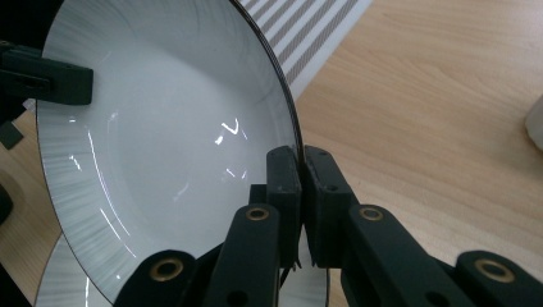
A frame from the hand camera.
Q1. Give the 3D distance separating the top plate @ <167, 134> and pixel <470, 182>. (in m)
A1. Best guess: 0.200 m.

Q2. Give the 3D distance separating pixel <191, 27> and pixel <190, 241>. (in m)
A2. Best guess: 0.112 m.

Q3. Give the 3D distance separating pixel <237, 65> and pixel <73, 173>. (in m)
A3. Best guess: 0.129 m.

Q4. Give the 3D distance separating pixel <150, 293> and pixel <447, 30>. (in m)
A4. Best guess: 0.312 m.

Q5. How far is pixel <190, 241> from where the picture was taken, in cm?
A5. Approximately 15.4 cm.

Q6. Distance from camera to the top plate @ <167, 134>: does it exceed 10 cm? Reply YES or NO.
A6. YES.

